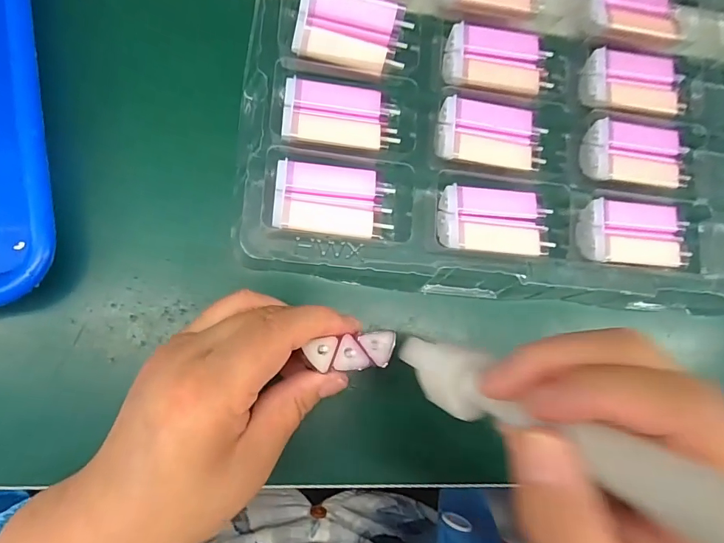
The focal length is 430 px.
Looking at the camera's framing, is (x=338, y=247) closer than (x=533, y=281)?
Yes

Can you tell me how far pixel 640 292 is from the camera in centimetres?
27.3

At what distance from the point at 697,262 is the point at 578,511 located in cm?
25.6

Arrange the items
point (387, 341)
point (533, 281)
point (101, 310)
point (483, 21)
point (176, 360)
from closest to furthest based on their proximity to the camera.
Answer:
point (176, 360), point (387, 341), point (101, 310), point (533, 281), point (483, 21)

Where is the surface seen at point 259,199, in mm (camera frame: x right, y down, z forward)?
(-55, -38, 222)

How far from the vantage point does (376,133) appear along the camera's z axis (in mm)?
252

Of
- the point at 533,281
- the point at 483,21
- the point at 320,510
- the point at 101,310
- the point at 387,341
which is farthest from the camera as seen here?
the point at 320,510

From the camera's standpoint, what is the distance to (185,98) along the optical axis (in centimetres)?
24.5

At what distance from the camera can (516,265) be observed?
0.254 meters

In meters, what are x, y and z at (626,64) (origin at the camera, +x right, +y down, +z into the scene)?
(0.226, -0.180, 0.398)

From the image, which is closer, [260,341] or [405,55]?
[260,341]

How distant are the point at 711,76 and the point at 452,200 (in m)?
0.219

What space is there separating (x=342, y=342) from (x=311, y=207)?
0.087m

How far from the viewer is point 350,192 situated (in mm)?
247

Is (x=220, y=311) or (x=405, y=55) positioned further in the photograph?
(x=405, y=55)

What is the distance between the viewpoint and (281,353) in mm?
172

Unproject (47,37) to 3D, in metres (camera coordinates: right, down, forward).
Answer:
(-0.166, -0.124, 0.209)

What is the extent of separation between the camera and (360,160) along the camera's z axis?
25.0cm

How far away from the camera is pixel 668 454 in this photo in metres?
0.123

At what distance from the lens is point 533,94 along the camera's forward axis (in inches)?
11.23

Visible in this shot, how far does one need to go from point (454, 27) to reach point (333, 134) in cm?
11.1

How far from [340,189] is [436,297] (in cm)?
8.7
